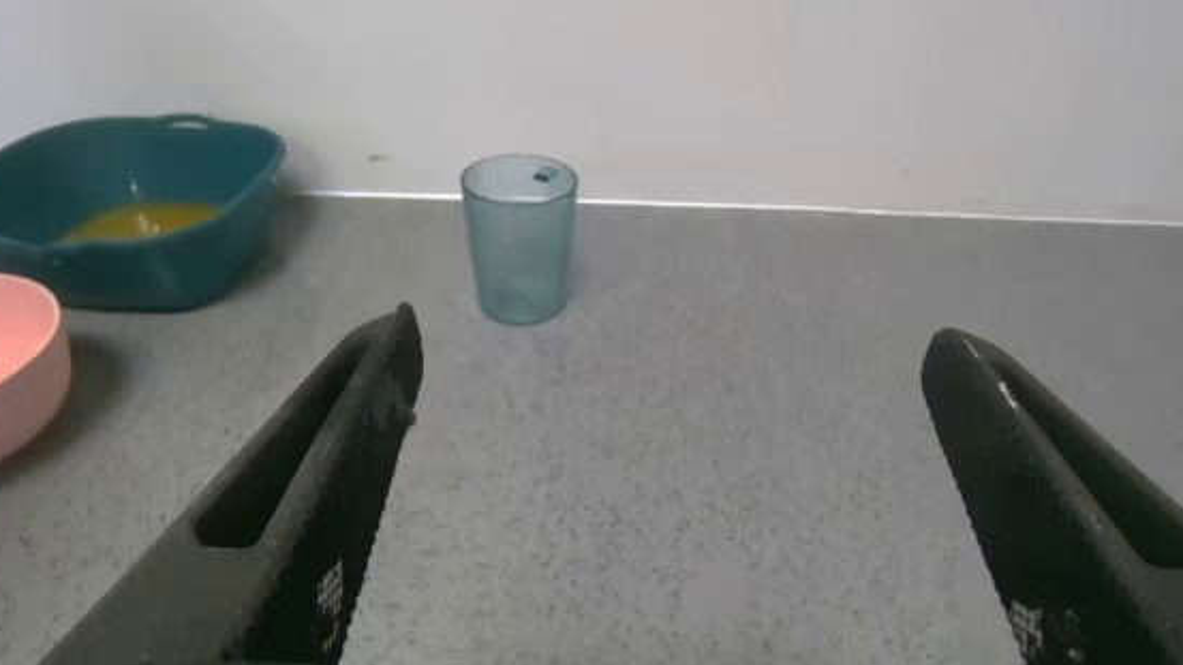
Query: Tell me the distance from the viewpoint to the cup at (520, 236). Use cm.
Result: 48.9
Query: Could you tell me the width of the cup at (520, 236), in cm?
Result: 7.4
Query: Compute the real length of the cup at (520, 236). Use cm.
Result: 13.0
